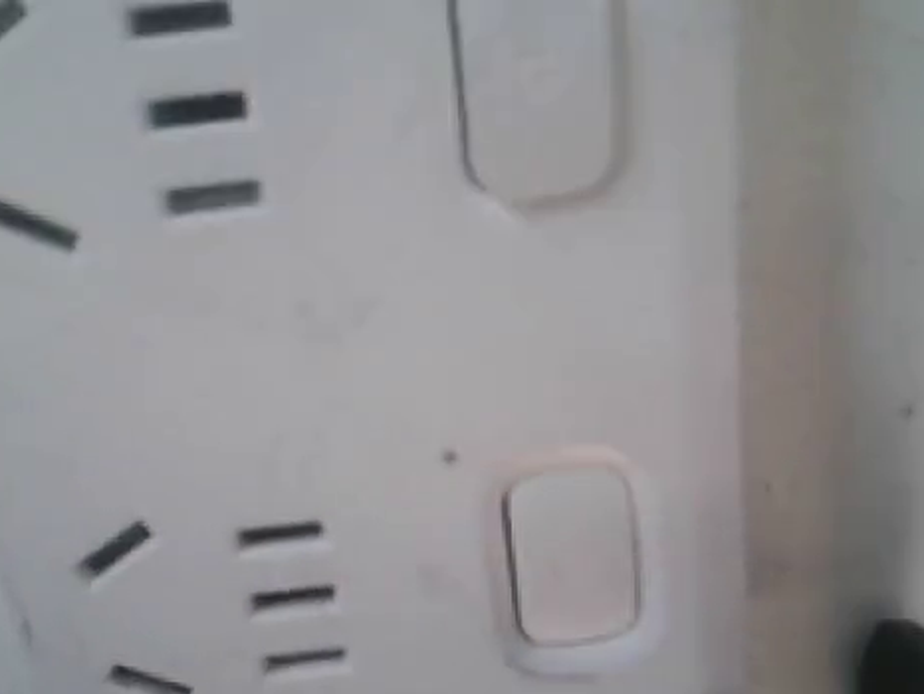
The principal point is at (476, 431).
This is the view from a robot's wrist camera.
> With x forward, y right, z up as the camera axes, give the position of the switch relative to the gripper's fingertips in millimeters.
(-33, 7, 21)
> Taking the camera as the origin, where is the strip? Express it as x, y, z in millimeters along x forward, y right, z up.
(81, -11, 3)
